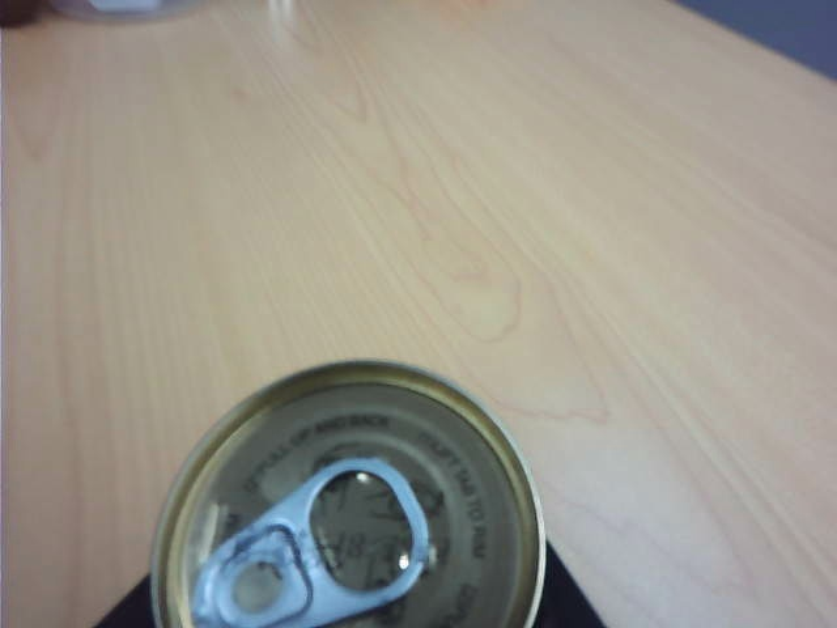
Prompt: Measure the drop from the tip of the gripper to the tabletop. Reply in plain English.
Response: The tips are 10.6 cm up.

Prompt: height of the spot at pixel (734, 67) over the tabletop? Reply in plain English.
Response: Its height is 0.0 cm.

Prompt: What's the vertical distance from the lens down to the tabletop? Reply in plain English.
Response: The camera is at 19.9 cm.

